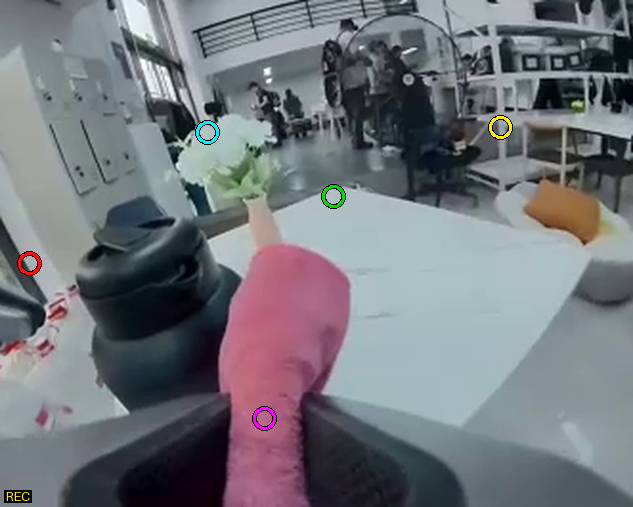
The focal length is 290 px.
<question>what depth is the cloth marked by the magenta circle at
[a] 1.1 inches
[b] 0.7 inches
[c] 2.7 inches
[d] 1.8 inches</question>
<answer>[c]</answer>
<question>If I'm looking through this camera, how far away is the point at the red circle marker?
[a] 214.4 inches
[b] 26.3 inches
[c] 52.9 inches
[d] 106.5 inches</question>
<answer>[c]</answer>
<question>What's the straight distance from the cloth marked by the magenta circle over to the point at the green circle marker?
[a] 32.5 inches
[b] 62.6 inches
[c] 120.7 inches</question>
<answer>[a]</answer>
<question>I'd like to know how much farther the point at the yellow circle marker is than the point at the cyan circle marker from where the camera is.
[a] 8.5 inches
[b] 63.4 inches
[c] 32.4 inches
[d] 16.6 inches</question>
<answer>[b]</answer>
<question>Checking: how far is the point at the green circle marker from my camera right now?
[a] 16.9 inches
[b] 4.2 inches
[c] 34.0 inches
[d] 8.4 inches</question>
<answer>[c]</answer>
